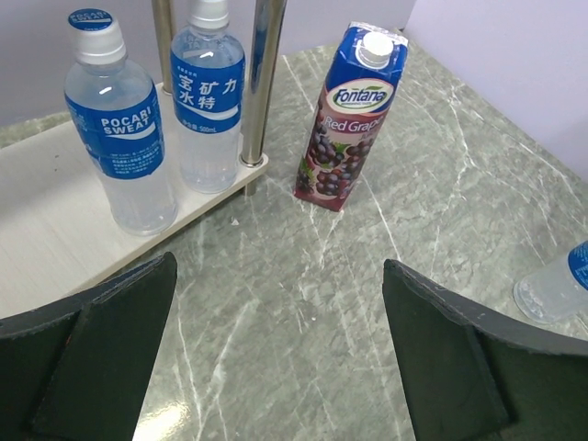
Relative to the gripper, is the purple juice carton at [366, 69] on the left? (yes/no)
no

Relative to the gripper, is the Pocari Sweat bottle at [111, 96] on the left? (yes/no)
yes

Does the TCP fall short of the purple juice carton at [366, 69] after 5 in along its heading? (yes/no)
yes

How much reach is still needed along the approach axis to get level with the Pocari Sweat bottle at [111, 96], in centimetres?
13.5 cm

